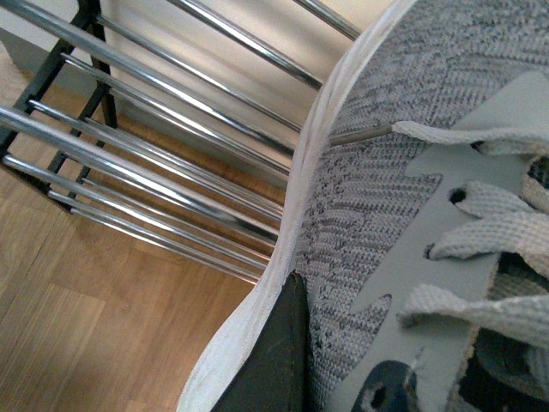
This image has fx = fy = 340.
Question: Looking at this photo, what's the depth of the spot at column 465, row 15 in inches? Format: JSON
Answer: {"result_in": 3.4}

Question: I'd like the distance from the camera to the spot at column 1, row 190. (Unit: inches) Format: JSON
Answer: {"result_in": 21.8}

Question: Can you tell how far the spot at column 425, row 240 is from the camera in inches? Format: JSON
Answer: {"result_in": 2.7}

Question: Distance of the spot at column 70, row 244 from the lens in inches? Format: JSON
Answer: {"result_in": 22.7}

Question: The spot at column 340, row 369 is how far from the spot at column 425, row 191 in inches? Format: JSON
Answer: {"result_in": 1.6}

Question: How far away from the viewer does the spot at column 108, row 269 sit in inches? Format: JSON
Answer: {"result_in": 23.2}

